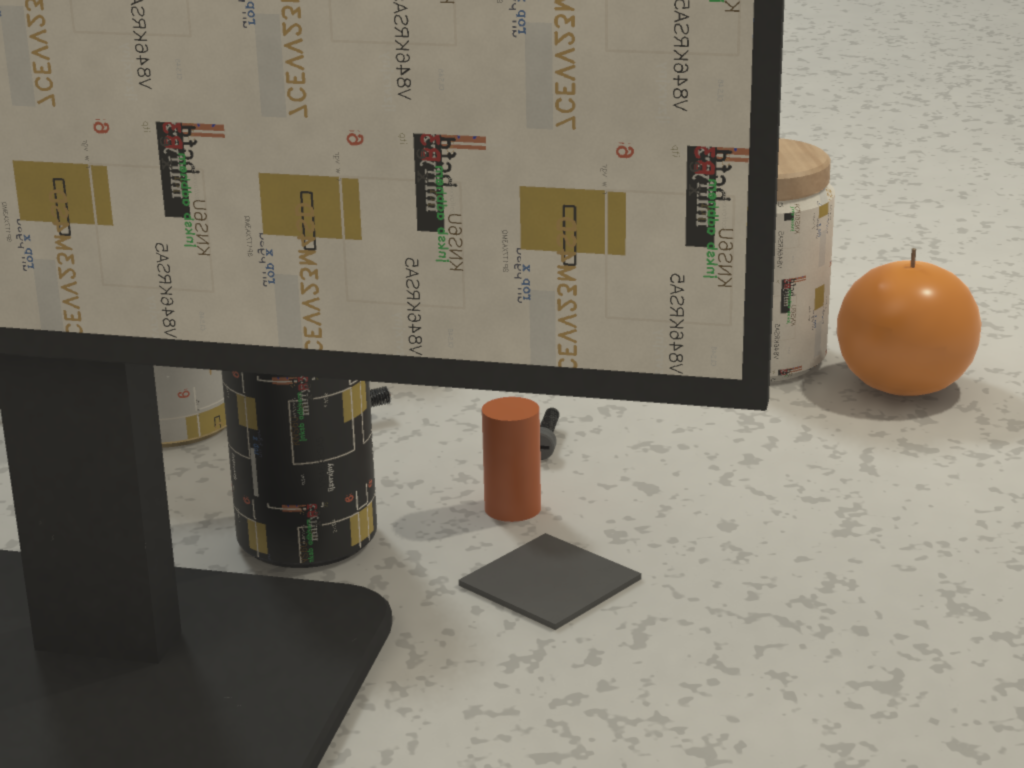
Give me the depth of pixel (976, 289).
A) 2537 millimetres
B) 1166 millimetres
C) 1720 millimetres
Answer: B
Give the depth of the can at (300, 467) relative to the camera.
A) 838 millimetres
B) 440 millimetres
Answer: A
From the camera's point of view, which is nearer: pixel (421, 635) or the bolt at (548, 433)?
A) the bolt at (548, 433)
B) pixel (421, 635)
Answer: B
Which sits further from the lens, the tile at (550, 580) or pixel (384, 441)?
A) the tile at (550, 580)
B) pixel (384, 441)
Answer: B
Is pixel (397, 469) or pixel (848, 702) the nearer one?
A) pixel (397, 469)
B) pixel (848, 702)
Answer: B
